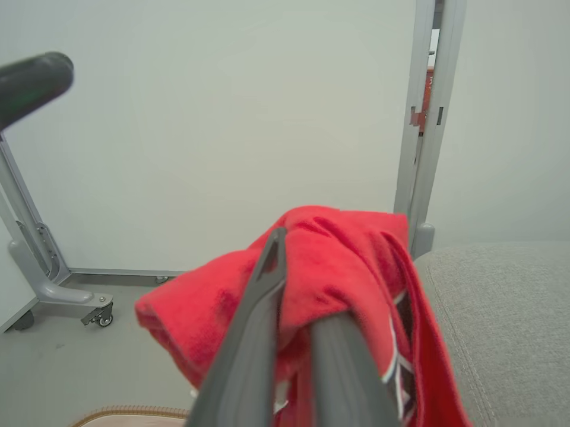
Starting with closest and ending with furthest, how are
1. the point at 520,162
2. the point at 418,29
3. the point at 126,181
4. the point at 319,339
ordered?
the point at 319,339 → the point at 418,29 → the point at 520,162 → the point at 126,181

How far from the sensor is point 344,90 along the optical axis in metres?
0.574

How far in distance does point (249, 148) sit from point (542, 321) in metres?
0.555

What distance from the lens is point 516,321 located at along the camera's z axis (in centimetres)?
28.4

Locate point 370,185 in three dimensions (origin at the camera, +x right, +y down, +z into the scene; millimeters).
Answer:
(193, -61, 656)

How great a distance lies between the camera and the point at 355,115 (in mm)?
594

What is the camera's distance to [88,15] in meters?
0.554

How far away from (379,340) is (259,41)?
602 mm

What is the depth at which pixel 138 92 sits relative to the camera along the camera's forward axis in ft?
2.018

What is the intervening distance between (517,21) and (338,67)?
1.034ft

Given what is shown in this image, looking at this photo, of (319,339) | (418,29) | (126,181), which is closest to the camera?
(319,339)

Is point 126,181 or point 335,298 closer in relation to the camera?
point 335,298

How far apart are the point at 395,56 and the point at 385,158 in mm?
197

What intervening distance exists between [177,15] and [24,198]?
635mm

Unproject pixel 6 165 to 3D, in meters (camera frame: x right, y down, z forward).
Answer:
(-0.701, -0.122, 0.702)

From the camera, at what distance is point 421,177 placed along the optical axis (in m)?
0.636

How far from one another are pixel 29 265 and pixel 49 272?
0.128 metres

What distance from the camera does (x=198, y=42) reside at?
56.1cm

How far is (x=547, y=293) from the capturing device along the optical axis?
30.4 centimetres

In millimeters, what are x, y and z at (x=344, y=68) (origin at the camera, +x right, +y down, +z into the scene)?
(115, -278, 557)

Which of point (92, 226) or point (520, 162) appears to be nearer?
point (520, 162)

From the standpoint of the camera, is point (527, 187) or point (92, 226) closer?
point (527, 187)

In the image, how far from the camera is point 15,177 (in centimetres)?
72.4
